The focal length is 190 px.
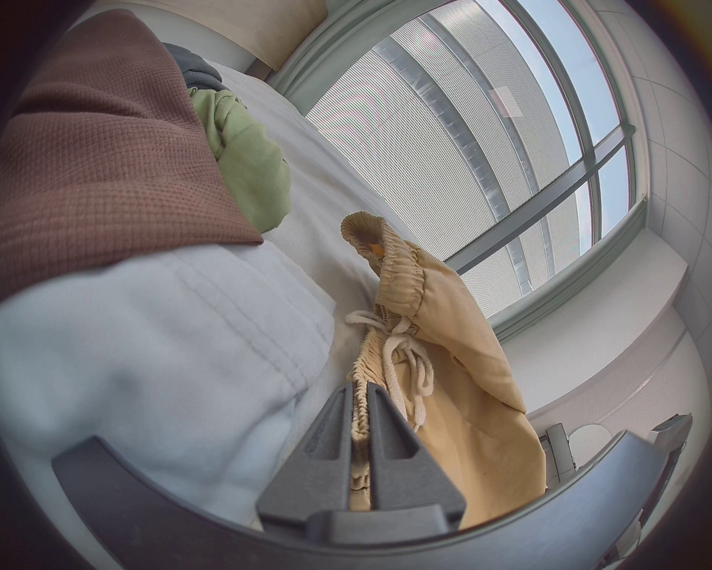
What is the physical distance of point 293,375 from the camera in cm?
6.3

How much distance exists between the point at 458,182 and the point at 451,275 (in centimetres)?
124.4

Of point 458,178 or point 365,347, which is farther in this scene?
point 458,178

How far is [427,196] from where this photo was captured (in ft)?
3.569

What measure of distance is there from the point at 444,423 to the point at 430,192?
1237 mm

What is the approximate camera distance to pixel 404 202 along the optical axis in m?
1.113

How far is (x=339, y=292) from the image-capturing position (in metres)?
0.155

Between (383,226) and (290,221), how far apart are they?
8.3 centimetres

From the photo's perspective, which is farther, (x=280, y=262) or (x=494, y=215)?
(x=494, y=215)

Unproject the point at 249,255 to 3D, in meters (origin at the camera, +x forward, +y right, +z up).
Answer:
(0.074, -0.045, 0.013)

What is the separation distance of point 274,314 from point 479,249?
150.2cm

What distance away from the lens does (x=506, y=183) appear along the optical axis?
1001 mm

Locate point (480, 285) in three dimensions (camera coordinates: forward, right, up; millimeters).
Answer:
(1378, 1008, -2)

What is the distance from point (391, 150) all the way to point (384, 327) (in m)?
1.127

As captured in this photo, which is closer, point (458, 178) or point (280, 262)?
point (280, 262)

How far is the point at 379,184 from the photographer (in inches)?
40.90

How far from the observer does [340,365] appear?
0.109 meters

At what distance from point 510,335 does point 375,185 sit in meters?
1.823

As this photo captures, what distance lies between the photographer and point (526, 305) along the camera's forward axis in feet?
4.392

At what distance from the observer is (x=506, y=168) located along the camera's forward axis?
0.939 meters

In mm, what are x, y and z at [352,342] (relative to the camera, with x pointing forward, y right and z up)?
(126, -2, -38)

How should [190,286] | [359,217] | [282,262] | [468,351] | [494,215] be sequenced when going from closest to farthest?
[190,286] → [282,262] → [468,351] → [359,217] → [494,215]

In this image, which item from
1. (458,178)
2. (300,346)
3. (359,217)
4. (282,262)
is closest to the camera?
(300,346)
